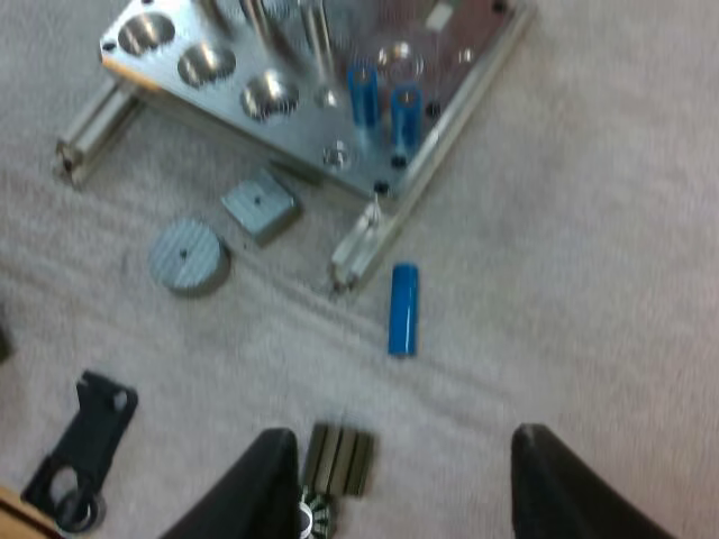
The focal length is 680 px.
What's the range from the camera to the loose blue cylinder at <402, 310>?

The depth is 46.3 centimetres.

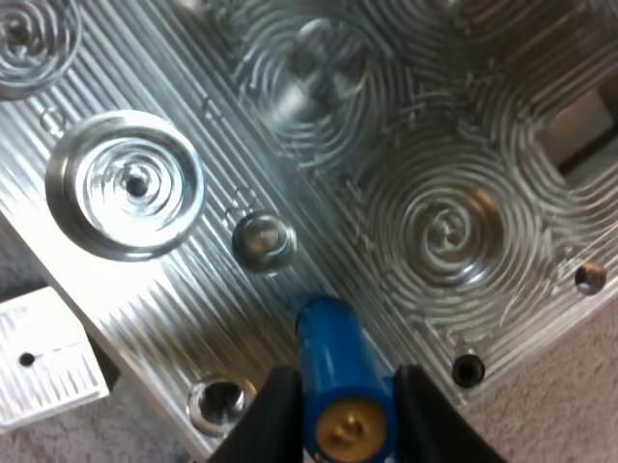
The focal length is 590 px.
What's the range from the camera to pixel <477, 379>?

The depth is 17.9 centimetres.

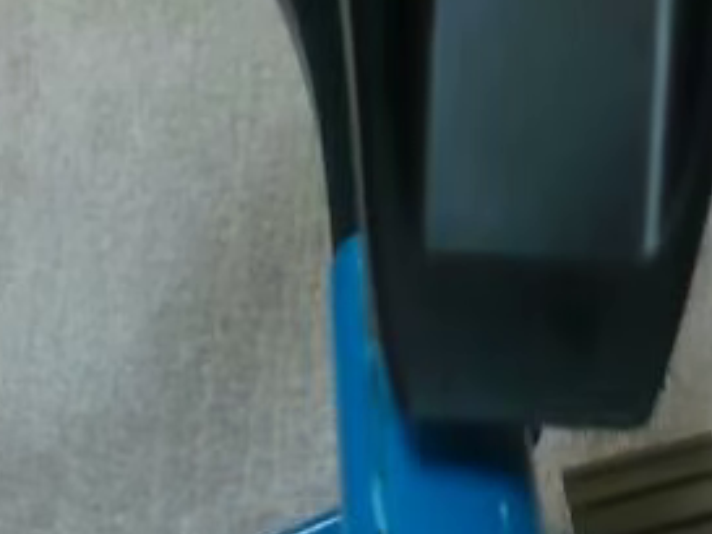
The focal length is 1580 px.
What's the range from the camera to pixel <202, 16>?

The depth is 58.3 centimetres.

